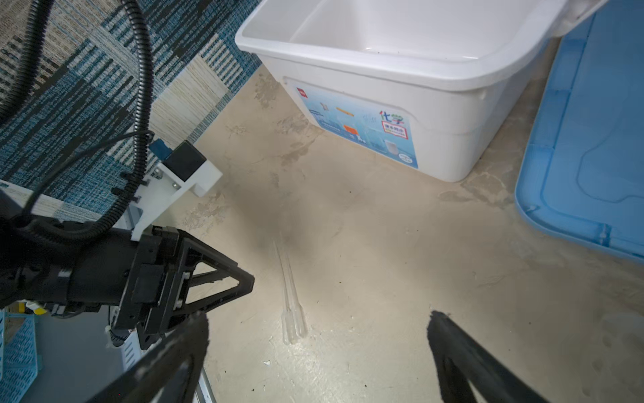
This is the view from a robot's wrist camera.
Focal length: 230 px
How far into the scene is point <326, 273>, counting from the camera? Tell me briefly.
It's roughly 29.7cm from the lens.
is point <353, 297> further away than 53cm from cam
No
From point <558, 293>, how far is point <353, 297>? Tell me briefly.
18.8cm or so.
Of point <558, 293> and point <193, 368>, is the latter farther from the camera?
No
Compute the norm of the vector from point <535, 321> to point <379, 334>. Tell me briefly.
It comes to 13.7cm.
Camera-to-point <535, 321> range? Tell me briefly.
That's 19.8cm.
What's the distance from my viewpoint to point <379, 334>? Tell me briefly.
Around 24.4cm.
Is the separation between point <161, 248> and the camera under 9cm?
No
